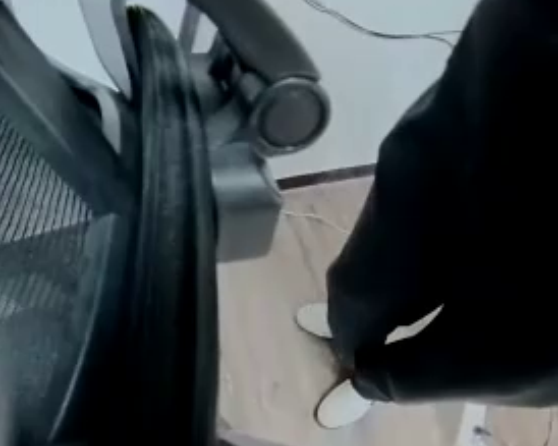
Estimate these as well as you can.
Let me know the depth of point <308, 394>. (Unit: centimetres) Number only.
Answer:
97.5
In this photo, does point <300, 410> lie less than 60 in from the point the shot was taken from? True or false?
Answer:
True.
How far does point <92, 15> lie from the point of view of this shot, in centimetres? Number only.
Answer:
15.8
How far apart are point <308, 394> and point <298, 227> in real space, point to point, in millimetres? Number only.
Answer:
726
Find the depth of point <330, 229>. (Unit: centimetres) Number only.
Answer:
146.9
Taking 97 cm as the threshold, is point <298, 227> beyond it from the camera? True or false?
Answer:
True.
